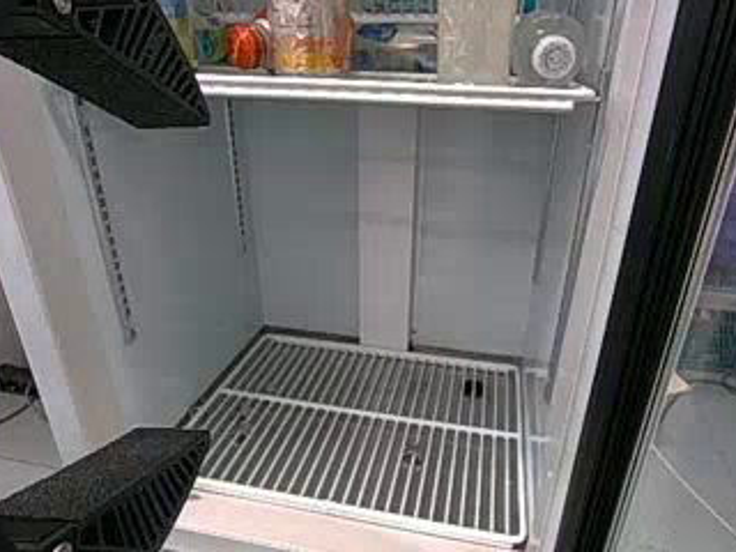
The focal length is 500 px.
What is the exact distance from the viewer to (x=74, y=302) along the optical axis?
0.51 meters

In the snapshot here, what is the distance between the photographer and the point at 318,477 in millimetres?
623

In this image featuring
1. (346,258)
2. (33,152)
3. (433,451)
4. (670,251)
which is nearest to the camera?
(670,251)

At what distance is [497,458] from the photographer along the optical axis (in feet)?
2.11

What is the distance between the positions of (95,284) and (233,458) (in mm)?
278

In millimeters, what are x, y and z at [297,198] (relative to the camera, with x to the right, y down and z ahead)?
(-112, -125, 814)

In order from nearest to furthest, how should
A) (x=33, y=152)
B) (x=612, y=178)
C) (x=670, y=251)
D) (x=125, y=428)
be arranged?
(x=670, y=251) → (x=612, y=178) → (x=33, y=152) → (x=125, y=428)

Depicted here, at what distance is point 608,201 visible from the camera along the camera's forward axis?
312mm

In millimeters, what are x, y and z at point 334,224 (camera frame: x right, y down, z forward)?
(-53, -85, 820)

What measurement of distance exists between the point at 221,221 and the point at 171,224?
5.00 inches

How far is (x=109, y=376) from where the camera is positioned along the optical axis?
56.4 centimetres

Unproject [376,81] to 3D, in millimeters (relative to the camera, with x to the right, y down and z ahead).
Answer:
(7, -149, 380)

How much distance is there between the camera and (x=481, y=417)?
71.6cm

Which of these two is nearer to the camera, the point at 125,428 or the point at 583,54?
the point at 583,54

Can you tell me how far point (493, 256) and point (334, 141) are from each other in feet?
0.99

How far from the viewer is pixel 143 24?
0.428 feet

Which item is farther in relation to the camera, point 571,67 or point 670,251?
point 571,67

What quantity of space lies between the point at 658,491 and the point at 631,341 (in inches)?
4.16

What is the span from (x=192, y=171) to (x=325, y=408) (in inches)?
14.97

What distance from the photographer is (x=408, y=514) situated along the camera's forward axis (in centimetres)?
57.2

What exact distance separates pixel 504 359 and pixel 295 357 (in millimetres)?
355

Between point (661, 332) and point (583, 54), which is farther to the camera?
point (583, 54)

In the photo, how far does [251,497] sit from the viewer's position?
59.3cm
